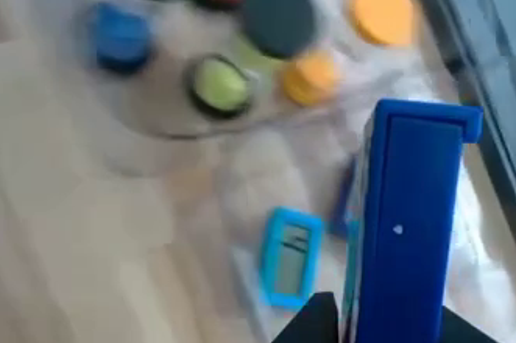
Need to know how long the light-blue clip is before moving on. Spell it out.
Answer: six centimetres
